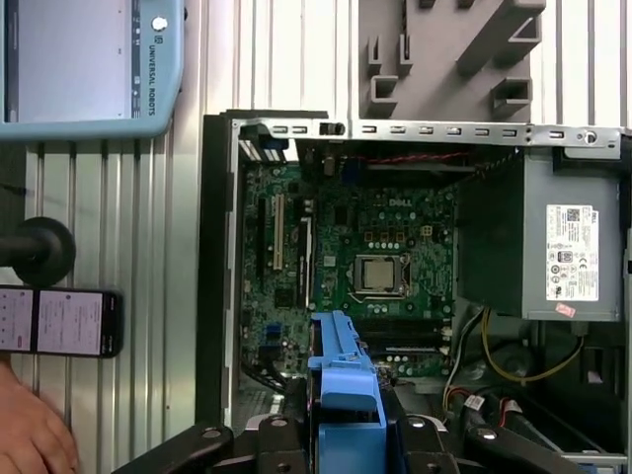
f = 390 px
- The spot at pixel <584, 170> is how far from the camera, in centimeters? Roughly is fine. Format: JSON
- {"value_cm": 31}
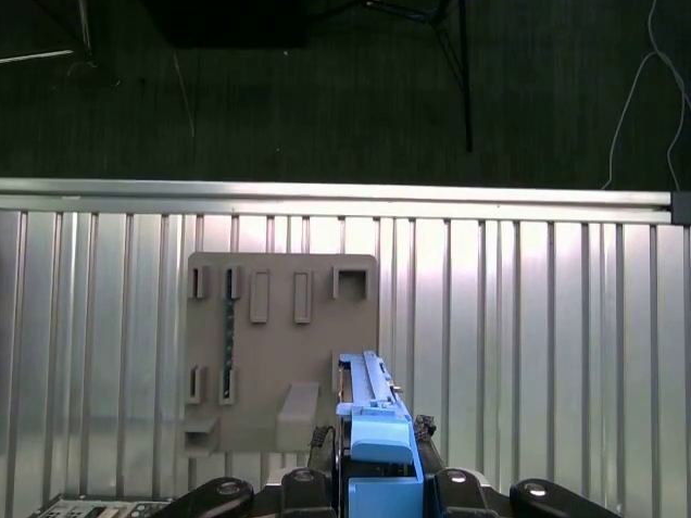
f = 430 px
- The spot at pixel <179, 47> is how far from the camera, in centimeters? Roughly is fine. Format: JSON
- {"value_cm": 127}
